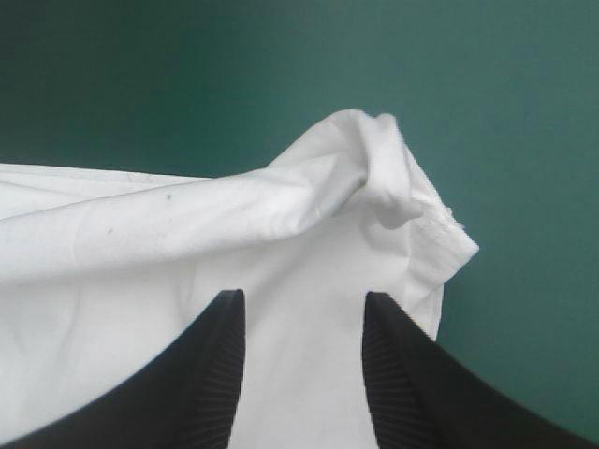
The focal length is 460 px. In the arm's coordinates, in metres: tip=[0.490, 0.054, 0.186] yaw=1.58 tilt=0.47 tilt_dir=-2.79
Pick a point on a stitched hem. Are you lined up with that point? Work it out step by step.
Stitched hem: pixel (440, 225)
Going straight down, the gripper lands at: (335, 288)
Offset right in the image ~ 0.048 m
Offset up in the image ~ 0.030 m
Image right, in the arm's axes = (cos(yaw), sin(yaw)) = (cos(1.58), sin(1.58)) = (-0.009, 1.000)
Image up, in the arm's axes = (-sin(yaw), cos(yaw)) = (-1.000, -0.009)
Move = offset right * image right + offset up * image up = 0.048 * (-0.009, 1.000) + 0.030 * (-1.000, -0.009) = (-0.030, 0.048) m
New position = tip + move = (0.490, 0.054) + (-0.030, 0.048) = (0.460, 0.102) m
Distance to move = sqrt((-0.030)**2 + 0.048**2) = 0.057 m
Lined up (within 0.02 m)? 0.057 >= 0.02, so no
